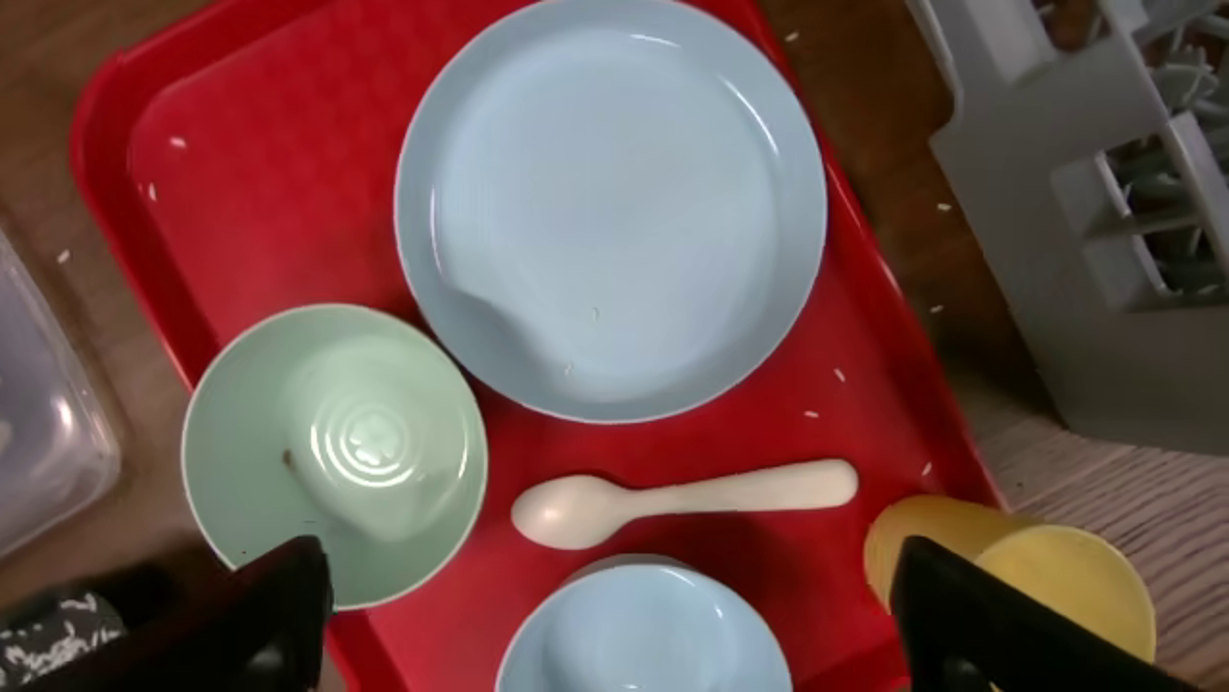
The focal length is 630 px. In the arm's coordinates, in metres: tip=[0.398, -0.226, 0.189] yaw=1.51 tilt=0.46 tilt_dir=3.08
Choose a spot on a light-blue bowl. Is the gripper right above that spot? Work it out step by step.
Light-blue bowl: at (644, 635)
Spot straight below the gripper: (613, 425)
Gap right in the picture: about 0.015 m
Gap up in the picture: about -0.097 m
Picture right, in the arm's axes = (cos(yaw), sin(yaw)) = (cos(1.51), sin(1.51)) = (0.061, 0.998)
Picture up, in the arm's axes = (-sin(yaw), cos(yaw)) = (-0.998, 0.061)
Move = gap right * picture right + gap up * picture up = 0.015 * (0.061, 0.998) + (-0.097) * (-0.998, 0.061) = (0.098, 0.009) m
New position = tip + move = (0.398, -0.226) + (0.098, 0.009) = (0.496, -0.217) m
Length of the move = sqrt(0.098^2 + 0.009^2) = 0.098 m
Lined up (within 0.02 m)? 0.098 >= 0.02, so no
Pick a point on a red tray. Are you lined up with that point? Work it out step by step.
Red tray: at (233, 231)
Spot straight below the gripper: (613, 425)
Gap right in the picture: about -0.175 m
Gap up in the picture: about 0.087 m
Picture right, in the arm's axes = (cos(yaw), sin(yaw)) = (cos(1.51), sin(1.51)) = (0.061, 0.998)
Picture up, in the arm's axes = (-sin(yaw), cos(yaw)) = (-0.998, 0.061)
Move = gap right * picture right + gap up * picture up = -0.175 * (0.061, 0.998) + 0.087 * (-0.998, 0.061) = (-0.098, -0.169) m
New position = tip + move = (0.398, -0.226) + (-0.098, -0.169) = (0.300, -0.395) m
Length of the move = sqrt((-0.098)^2 + (-0.169)^2) = 0.195 m
Lined up (within 0.02 m)? 0.195 >= 0.02, so no
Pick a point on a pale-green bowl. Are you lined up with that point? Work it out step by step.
Pale-green bowl: at (337, 452)
Spot straight below the gripper: (613, 425)
Gap right in the picture: about -0.123 m
Gap up in the picture: about -0.013 m
Picture right, in the arm's axes = (cos(yaw), sin(yaw)) = (cos(1.51), sin(1.51)) = (0.061, 0.998)
Picture up, in the arm's axes = (-sin(yaw), cos(yaw)) = (-0.998, 0.061)
Move = gap right * picture right + gap up * picture up = -0.123 * (0.061, 0.998) + (-0.013) * (-0.998, 0.061) = (0.005, -0.124) m
New position = tip + move = (0.398, -0.226) + (0.005, -0.124) = (0.403, -0.350) m
Length of the move = sqrt(0.005^2 + (-0.124)^2) = 0.124 m
Lined up (within 0.02 m)? 0.124 >= 0.02, so no
